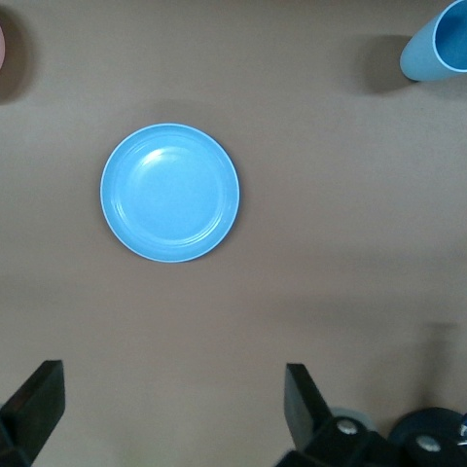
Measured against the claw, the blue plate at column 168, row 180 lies left.
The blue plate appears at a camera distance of 0.550 metres.
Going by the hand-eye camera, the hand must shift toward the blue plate up.
